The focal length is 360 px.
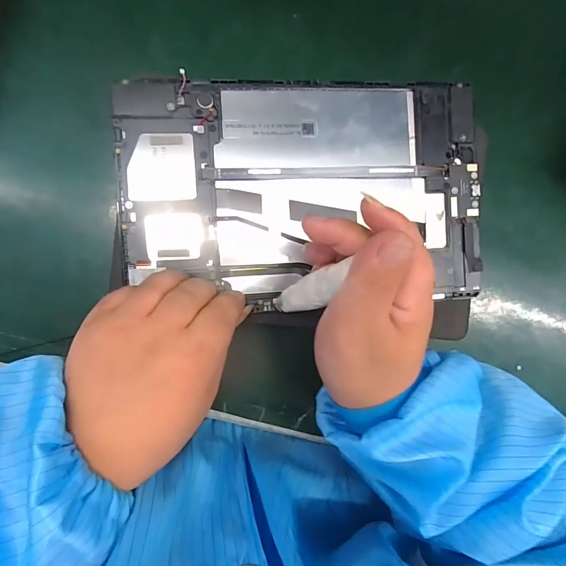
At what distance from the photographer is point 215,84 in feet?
0.754

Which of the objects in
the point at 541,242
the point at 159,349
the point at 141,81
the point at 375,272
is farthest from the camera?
the point at 541,242

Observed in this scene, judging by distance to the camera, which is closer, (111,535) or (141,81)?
(111,535)

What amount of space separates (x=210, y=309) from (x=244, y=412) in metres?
0.111

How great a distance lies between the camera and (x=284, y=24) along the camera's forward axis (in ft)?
0.854

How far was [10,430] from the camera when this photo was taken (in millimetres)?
161

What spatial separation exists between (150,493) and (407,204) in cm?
23.2

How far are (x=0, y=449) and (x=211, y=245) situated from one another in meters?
0.145

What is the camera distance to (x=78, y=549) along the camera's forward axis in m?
0.145

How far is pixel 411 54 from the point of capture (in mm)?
276

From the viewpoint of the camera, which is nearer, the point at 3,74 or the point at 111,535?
the point at 111,535

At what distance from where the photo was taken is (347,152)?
24.3 centimetres

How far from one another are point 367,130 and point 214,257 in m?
0.134

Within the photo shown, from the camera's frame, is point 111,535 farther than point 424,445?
No

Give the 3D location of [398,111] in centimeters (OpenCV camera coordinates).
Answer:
(7.9, -11.7, 24.8)

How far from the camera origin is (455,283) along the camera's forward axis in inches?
10.02

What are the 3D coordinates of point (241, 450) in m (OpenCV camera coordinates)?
(-0.028, 0.112, 0.244)

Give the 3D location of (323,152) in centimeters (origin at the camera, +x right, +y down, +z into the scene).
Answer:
(2.7, -8.7, 24.1)

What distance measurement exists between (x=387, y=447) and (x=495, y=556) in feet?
0.235

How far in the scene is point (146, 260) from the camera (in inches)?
9.02

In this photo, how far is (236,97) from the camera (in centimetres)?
23.2

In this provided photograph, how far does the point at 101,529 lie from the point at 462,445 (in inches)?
6.76

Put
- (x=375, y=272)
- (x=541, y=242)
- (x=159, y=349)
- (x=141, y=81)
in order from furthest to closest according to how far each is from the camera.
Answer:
1. (x=541, y=242)
2. (x=141, y=81)
3. (x=159, y=349)
4. (x=375, y=272)
